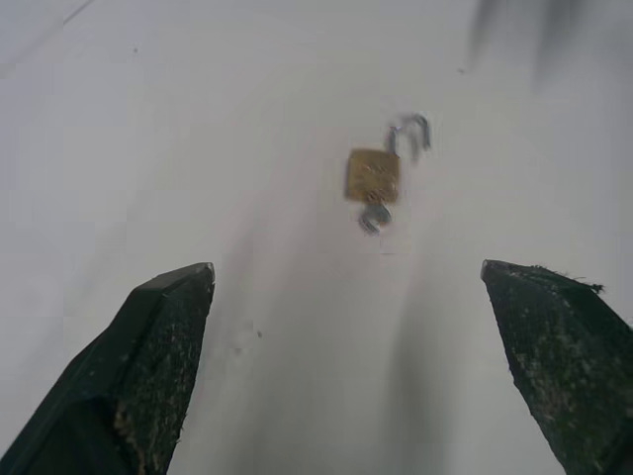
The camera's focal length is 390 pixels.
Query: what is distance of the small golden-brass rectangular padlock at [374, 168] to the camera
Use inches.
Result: about 7.3 in
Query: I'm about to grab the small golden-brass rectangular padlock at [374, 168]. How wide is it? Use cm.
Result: about 2.4 cm
